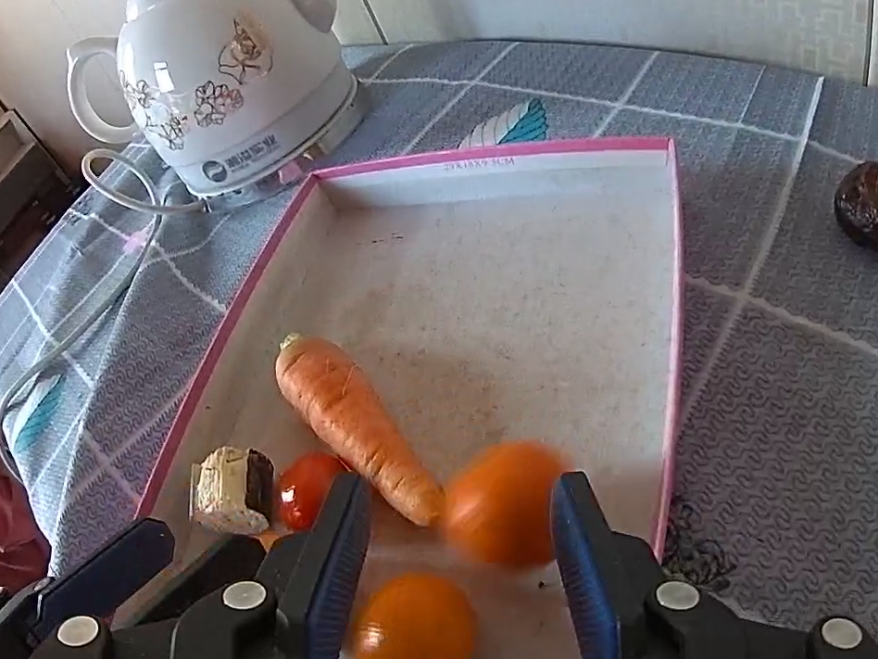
Cropping steadily from the left border, which object starts losing pixels first: the carrot seen at x=352, y=421 or the blurred mandarin seen at x=505, y=513?
The carrot.

Reading the picture as a north-up map, is the white flowered kettle seen at x=232, y=96 further south than the carrot seen at x=352, y=421?
No.

If you scatter-plot the objects' pixel coordinates on matplotlib's default y-up axes without inverting them, which of the white flowered kettle seen at x=232, y=96 or the carrot seen at x=352, y=421 is plotted higher?
The carrot.

Tallying items from right to left across the image, does the carrot seen at x=352, y=421 get tallied before the blurred mandarin seen at x=505, y=513?
No.

Would the blurred mandarin seen at x=505, y=513 need a longer hook than the white flowered kettle seen at x=232, y=96 to pull it in to the camera?
No.

